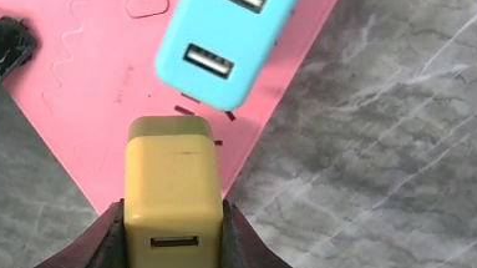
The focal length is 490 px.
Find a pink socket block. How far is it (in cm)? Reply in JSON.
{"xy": [99, 13], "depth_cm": 16.8}
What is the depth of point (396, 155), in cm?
18.8
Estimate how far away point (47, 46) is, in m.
0.176
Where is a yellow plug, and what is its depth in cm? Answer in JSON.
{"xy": [173, 188], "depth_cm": 12.8}
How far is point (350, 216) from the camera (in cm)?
20.3
